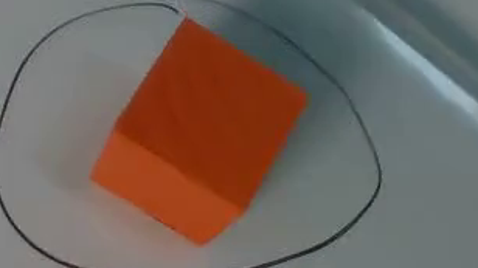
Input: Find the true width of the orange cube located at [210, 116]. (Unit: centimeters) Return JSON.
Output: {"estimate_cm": 4.8}
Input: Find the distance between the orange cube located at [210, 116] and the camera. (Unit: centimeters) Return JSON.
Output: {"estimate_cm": 30.3}
